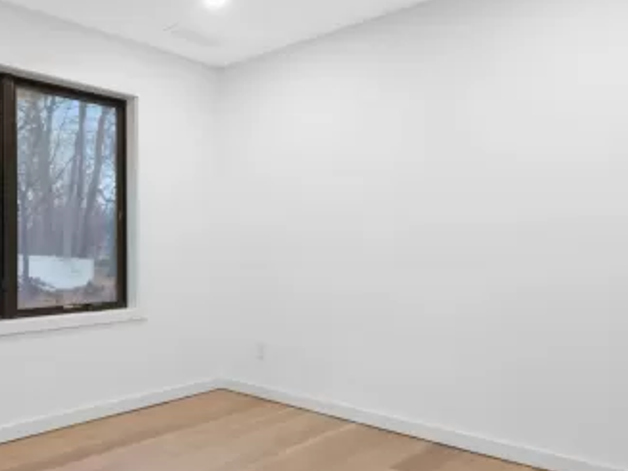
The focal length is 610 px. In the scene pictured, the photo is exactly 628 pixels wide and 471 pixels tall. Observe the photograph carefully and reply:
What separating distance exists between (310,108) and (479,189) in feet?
4.37

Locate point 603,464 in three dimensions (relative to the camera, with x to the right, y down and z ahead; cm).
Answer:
(133, 108, 310)

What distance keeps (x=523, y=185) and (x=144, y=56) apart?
2617 mm

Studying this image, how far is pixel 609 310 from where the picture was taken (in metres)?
3.12

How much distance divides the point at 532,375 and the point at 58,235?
2919mm

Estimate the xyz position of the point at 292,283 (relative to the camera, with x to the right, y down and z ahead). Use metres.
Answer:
(-0.18, 0.34, 4.33)

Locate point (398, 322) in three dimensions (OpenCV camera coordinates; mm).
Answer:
(483, 529, 3827)

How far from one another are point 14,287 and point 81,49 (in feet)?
5.18

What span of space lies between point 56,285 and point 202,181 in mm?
1387

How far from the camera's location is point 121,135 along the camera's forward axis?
422 cm

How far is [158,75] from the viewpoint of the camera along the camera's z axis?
14.1ft

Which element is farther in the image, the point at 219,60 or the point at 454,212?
the point at 219,60

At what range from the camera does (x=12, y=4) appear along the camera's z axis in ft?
10.9

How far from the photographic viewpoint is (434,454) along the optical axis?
3.41 m

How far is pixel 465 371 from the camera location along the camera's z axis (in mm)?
3554

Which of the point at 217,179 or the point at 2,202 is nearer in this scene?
the point at 2,202

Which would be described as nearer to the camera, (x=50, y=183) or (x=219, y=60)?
(x=50, y=183)

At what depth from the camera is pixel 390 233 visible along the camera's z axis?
3.86 m

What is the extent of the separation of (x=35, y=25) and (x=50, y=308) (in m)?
1.76

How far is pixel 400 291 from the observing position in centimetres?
382

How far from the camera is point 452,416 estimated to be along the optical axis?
11.8 feet
